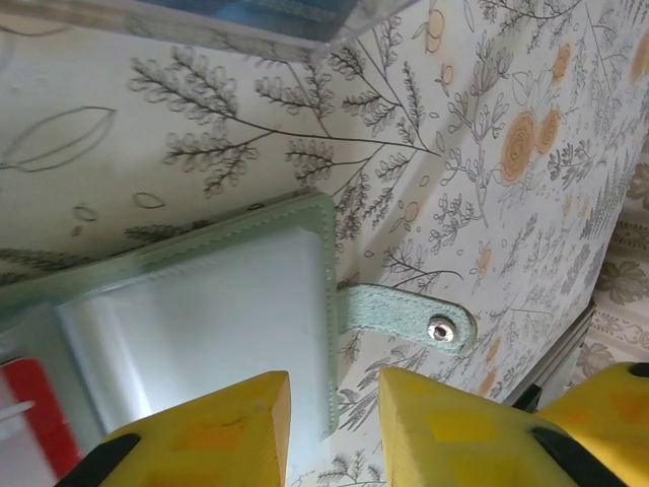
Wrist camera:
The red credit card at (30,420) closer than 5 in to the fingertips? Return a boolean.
True
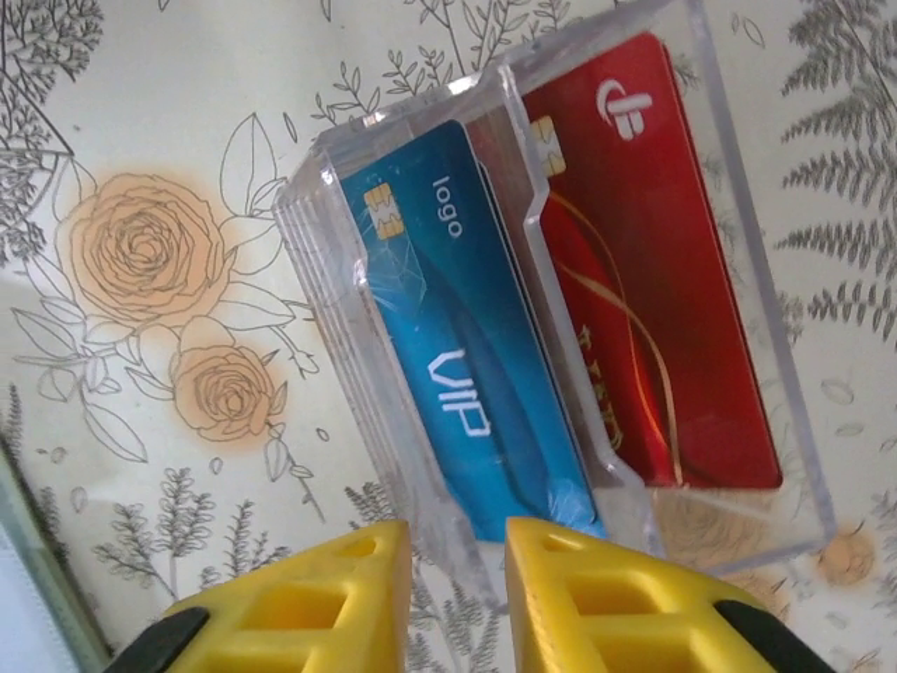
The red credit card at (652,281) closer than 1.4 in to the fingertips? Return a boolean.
False
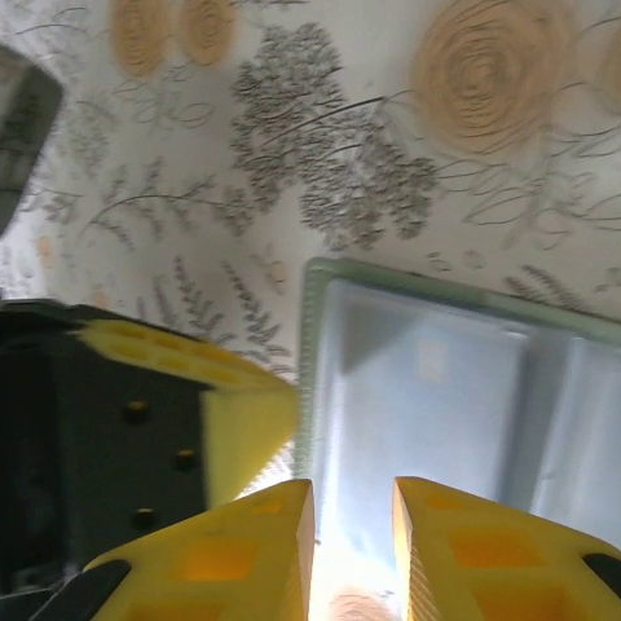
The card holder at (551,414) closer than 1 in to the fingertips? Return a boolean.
False
